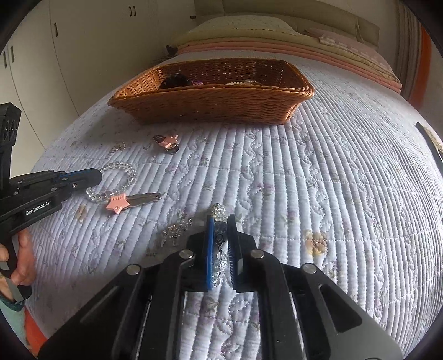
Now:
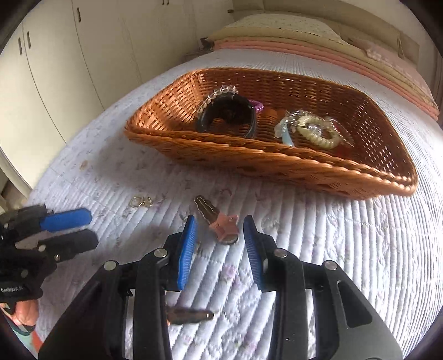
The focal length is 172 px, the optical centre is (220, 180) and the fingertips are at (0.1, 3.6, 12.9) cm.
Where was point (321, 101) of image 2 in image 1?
[248, 73]
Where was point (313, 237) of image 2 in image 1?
[233, 143]
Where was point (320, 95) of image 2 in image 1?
[247, 70]
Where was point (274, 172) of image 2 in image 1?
[204, 111]
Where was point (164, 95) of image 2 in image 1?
[134, 83]
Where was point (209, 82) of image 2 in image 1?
[165, 74]
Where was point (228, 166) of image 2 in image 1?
[174, 117]
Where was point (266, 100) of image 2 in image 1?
[206, 81]
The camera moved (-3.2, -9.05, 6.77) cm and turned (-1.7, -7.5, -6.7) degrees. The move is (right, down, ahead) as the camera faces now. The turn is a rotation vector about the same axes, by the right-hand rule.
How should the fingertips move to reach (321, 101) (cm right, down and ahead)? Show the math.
In image 1: (248, 73)
Lens distortion: too large to triangulate
Estimated depth ≈ 19.8 cm
Right of the camera ≈ 14.8 cm
Down from the camera ≈ -11.6 cm
Offset = (right, down, depth) - fingertips = (14.8, -11.6, 19.8) - (0.1, 3.6, 12.9) = (14.7, -15.2, 6.9) cm
Between the fingers? no
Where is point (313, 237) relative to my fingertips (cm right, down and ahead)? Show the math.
In image 1: (233, 143)
Lens distortion: too large to triangulate
Estimated depth ≈ 12.1 cm
Right of the camera ≈ 7.7 cm
Down from the camera ≈ 4.7 cm
Offset = (right, down, depth) - fingertips = (7.7, 4.7, 12.1) - (0.1, 3.6, 12.9) = (7.6, 1.1, -0.8) cm
Between the fingers? no
